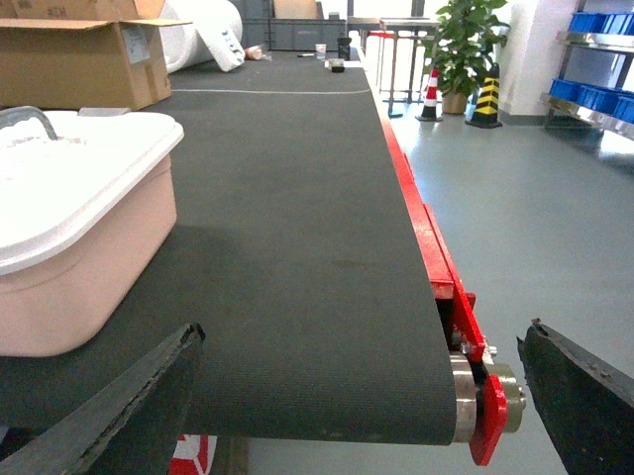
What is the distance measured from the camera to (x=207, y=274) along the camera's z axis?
19.51 inches

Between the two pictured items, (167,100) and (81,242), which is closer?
(81,242)

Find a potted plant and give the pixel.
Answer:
(465, 45)

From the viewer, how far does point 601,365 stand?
7.8 cm

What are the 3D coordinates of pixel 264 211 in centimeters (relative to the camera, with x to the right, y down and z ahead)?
(-9.6, -5.7, 65.2)

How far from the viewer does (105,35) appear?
1.11 metres

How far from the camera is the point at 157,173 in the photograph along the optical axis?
1.610 feet

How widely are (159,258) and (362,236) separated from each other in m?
0.28

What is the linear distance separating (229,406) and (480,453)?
245 millimetres

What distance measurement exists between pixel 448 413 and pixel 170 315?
0.30 metres

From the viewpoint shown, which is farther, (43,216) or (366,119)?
(366,119)

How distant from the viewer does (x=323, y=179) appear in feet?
2.54

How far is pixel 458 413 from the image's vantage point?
375 millimetres

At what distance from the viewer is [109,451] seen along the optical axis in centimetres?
6.8

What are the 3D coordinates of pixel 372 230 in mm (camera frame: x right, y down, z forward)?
(74, -24, 597)

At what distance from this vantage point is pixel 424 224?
2.035 ft

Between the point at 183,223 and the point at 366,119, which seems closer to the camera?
the point at 183,223
